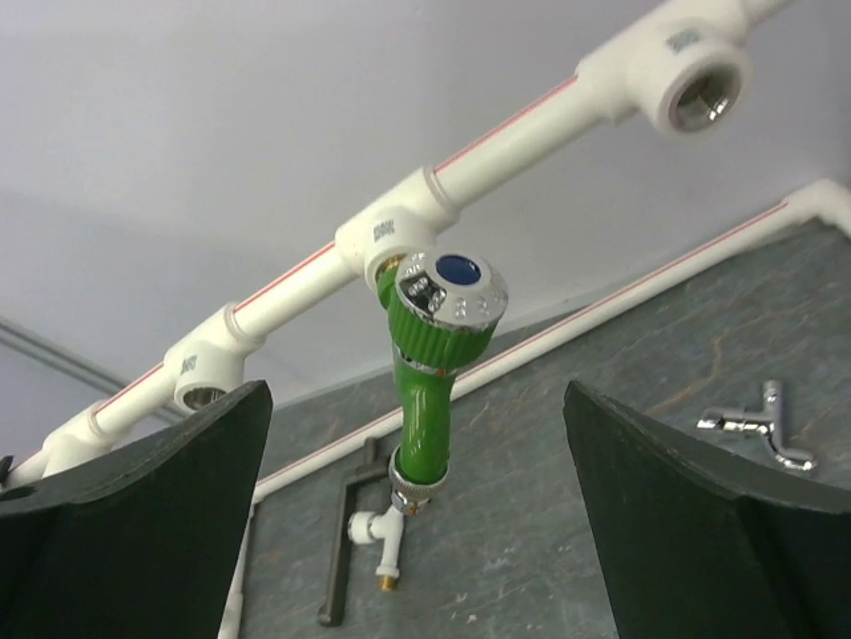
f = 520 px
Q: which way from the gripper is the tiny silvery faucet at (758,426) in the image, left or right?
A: right
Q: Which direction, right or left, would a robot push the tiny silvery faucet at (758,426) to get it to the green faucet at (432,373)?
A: left
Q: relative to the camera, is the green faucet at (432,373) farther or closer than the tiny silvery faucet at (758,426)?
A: closer
